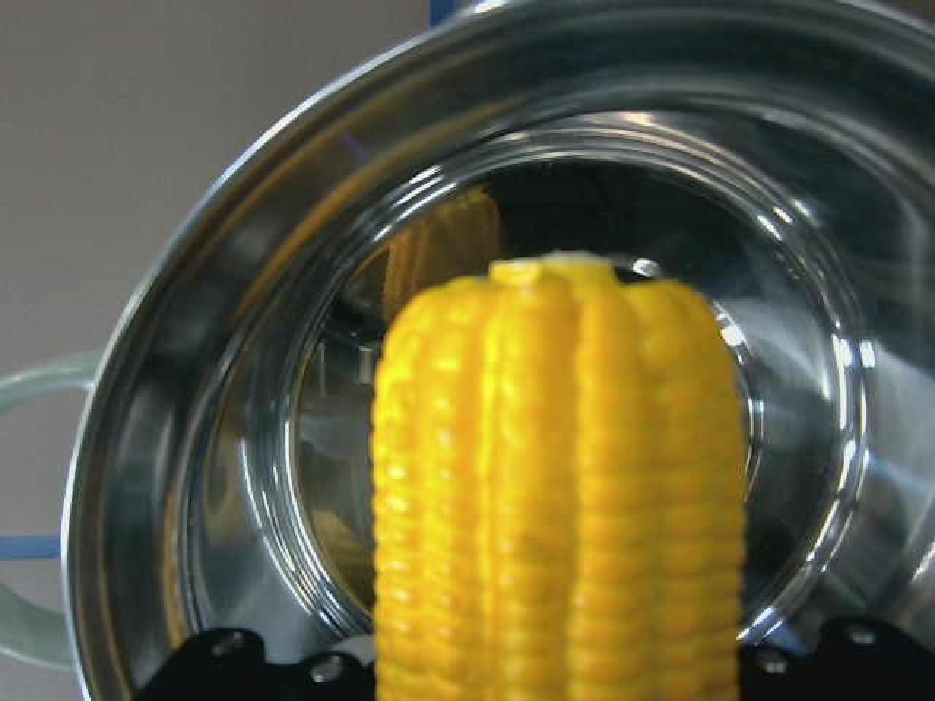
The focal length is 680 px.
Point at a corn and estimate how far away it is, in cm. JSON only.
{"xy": [557, 441], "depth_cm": 9.8}
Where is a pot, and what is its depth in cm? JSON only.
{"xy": [738, 149], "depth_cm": 18.8}
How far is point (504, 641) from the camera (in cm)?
9.8
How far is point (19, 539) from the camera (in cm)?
26.8
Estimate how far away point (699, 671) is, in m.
0.101
